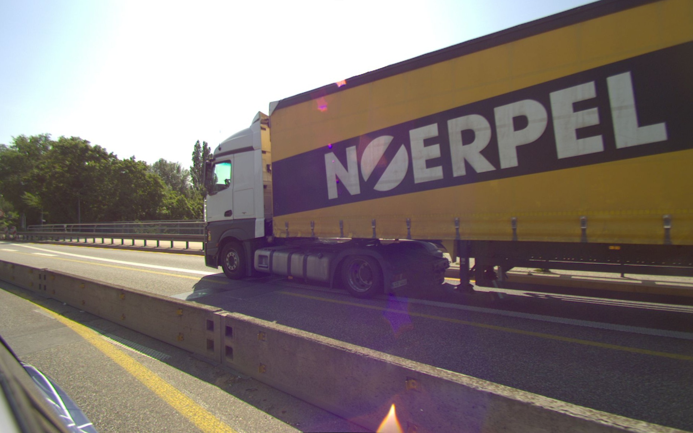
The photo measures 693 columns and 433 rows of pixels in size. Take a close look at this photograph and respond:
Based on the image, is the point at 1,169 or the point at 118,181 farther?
the point at 1,169

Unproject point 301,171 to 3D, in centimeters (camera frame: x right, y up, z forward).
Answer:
(-79, 84, 720)

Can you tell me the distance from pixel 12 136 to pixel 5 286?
88.8 metres

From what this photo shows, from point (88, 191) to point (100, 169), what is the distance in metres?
2.34

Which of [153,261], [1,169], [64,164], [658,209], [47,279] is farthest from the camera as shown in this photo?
[1,169]

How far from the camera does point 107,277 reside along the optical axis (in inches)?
358

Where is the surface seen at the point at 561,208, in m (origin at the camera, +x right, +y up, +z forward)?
(2.79, 0.09, 4.58)

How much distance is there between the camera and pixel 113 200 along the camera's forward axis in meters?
32.6

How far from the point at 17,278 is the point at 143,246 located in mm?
10302

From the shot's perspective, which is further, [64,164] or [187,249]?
[64,164]

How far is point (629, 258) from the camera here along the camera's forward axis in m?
4.43

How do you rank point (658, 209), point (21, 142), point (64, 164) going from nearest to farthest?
1. point (658, 209)
2. point (64, 164)
3. point (21, 142)

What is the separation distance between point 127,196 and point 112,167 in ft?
15.9

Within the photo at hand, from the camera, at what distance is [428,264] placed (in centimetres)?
592

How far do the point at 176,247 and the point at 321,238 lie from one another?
11.7 metres

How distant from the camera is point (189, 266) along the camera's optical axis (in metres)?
10.9

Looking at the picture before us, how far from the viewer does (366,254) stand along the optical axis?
6.46 metres

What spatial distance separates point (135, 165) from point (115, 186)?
2782mm

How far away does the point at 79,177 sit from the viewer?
36.1 m

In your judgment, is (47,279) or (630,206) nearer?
(630,206)

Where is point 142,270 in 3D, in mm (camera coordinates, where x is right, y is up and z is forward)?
(-5708, -1530, 10352)

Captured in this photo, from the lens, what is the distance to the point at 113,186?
1350 inches

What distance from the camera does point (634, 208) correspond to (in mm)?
4140
